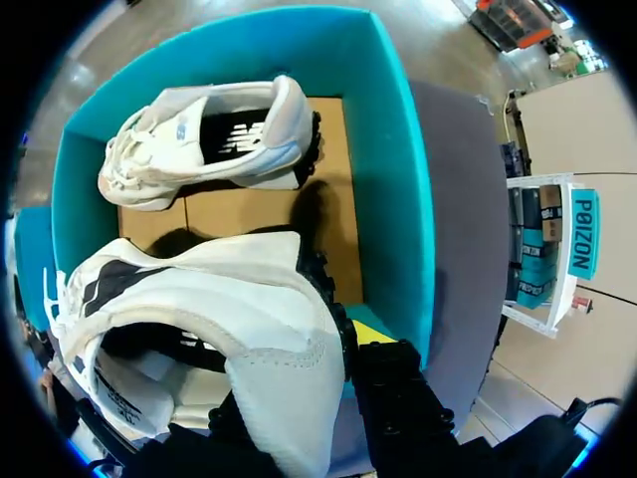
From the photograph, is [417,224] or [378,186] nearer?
[417,224]

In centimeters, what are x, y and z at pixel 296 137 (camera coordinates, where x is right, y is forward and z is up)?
(-2.6, 13.4, 7.6)

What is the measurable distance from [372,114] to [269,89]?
0.088m

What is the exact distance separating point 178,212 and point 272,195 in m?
0.127

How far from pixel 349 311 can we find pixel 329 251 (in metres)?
0.076

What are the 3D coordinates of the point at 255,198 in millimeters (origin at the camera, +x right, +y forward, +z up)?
(-88, 224, 53)

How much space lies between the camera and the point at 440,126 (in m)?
0.255

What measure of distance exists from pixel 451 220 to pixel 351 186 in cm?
16.0

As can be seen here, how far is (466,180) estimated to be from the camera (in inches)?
10.68

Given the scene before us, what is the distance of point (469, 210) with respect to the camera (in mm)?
277

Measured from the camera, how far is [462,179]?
0.270m

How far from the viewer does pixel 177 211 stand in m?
0.209

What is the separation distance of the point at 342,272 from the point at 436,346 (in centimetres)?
22.3

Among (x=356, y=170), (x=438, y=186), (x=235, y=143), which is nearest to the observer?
(x=235, y=143)

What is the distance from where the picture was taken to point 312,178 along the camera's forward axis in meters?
0.232

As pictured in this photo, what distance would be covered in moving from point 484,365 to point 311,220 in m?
0.517

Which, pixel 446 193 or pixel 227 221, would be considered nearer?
pixel 227 221

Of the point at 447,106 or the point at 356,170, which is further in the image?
the point at 447,106

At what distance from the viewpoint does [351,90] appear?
0.178 meters

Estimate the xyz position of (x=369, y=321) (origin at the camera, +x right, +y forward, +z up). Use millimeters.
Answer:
(40, 212, -82)

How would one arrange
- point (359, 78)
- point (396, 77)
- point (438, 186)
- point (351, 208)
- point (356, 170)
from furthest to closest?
point (438, 186), point (351, 208), point (356, 170), point (359, 78), point (396, 77)

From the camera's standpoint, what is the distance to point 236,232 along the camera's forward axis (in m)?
0.226

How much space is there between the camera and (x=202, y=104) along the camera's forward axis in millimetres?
112
